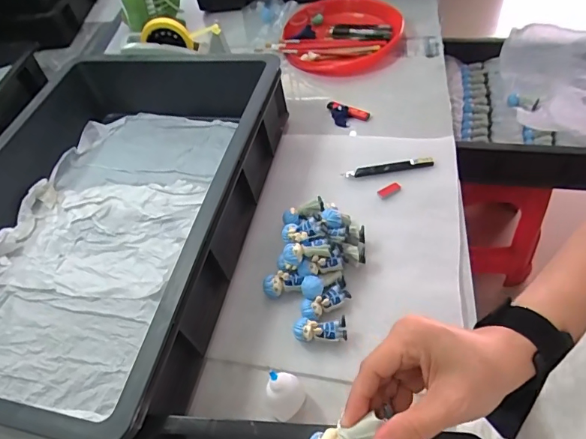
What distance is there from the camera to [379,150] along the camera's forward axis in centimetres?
66.9

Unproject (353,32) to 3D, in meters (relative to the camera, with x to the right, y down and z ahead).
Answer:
(0.127, -0.395, 0.904)

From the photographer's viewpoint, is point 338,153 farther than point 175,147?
No

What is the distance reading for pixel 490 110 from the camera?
956mm

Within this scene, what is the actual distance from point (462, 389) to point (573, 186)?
2.667 ft

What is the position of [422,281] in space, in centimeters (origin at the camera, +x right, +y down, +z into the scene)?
(16.8, 8.0, 54.8)

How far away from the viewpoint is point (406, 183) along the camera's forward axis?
638 mm

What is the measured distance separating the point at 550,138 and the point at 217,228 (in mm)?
736

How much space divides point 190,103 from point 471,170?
59.5 centimetres

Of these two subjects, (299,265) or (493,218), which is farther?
(493,218)

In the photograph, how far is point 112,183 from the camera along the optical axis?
2.374 ft

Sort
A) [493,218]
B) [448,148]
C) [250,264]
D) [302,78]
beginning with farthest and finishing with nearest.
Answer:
[493,218] > [302,78] > [448,148] > [250,264]

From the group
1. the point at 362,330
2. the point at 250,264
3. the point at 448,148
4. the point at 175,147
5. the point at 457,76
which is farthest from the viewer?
the point at 457,76

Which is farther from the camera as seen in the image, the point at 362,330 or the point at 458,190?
the point at 458,190

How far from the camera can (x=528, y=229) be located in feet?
3.743

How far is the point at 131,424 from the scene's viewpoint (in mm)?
370

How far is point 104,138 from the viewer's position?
32.06 inches

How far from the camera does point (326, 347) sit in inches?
19.84

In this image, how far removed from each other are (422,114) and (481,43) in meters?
0.509

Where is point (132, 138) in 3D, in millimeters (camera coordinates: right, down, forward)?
(-303, -152, 805)

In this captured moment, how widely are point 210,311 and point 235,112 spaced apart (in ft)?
1.311

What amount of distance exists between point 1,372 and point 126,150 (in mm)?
412

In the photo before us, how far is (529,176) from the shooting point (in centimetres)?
89.2
